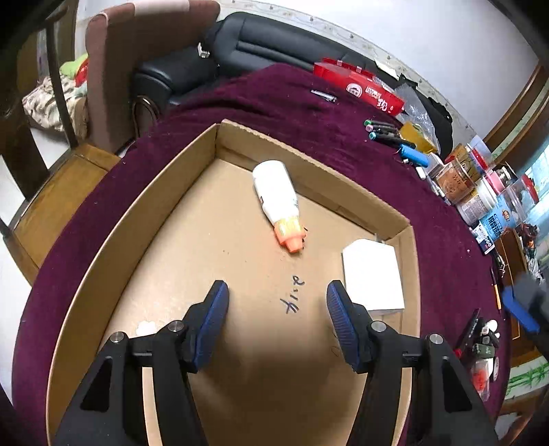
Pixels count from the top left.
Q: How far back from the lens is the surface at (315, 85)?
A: ~38.2 cm.
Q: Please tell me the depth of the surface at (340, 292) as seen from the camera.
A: ~9.6 cm.
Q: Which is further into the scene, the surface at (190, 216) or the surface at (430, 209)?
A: The surface at (430, 209).
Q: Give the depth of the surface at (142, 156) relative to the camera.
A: ~15.1 cm.
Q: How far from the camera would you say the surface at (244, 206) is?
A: ~16.2 cm.
